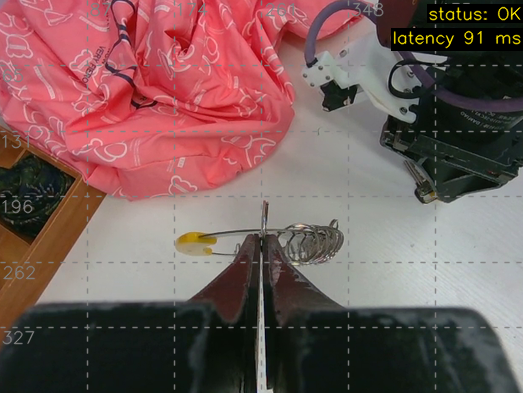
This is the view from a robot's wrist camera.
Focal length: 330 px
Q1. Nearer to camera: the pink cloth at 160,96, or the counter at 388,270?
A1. counter

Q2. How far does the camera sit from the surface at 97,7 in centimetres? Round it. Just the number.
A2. 43

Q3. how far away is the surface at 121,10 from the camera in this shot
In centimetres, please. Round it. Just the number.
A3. 39

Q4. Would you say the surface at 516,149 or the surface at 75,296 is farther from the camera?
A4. surface at 75,296

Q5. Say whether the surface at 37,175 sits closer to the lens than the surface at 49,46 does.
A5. yes

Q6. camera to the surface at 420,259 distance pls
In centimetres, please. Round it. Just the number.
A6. 32

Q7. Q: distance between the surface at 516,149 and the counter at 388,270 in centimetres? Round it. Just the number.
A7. 15

